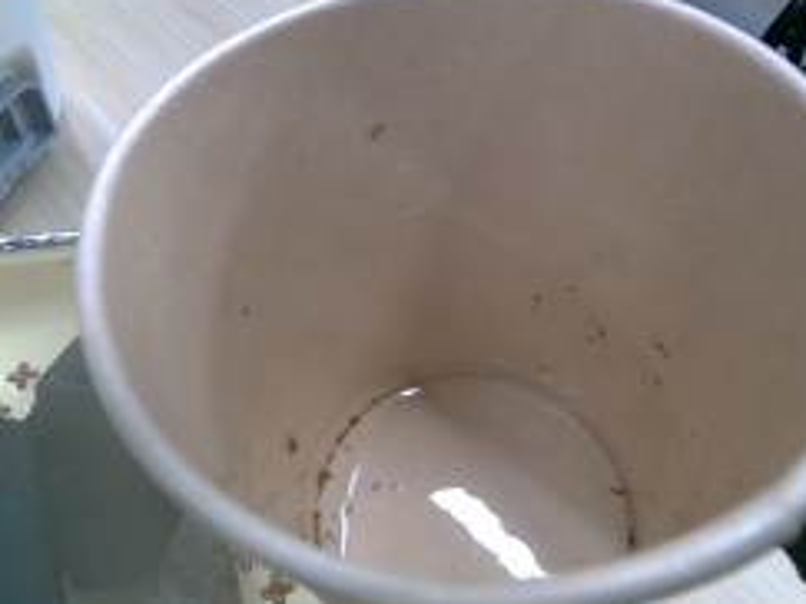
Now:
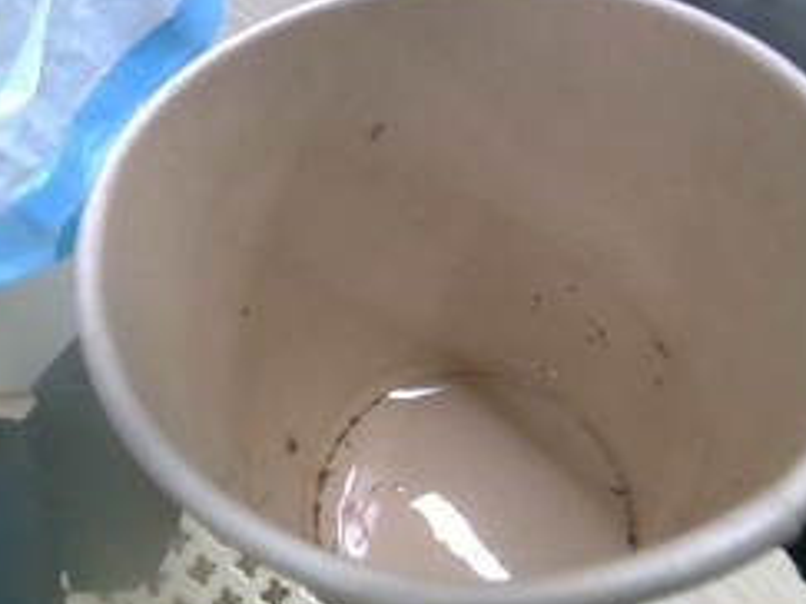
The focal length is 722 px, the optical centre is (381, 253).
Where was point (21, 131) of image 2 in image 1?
out of view
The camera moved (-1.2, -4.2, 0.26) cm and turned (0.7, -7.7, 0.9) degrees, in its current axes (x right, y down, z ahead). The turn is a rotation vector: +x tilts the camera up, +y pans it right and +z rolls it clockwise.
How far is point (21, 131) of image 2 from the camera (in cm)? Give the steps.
In image 1: out of view, so can't triangulate
Estimated depth ≈ 19.0 cm
